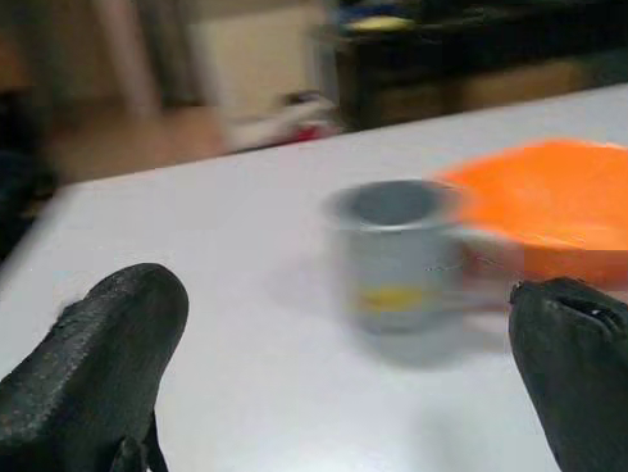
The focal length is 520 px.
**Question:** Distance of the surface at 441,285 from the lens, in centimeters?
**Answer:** Approximately 32 centimeters.

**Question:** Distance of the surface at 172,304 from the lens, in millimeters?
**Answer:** About 94 millimeters.

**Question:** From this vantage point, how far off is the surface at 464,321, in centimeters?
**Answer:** That's 34 centimeters.

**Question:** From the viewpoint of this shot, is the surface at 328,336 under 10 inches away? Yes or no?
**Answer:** No.

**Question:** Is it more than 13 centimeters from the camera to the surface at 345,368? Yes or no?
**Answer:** Yes.

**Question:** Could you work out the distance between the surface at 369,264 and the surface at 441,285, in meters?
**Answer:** It comes to 0.05 meters.

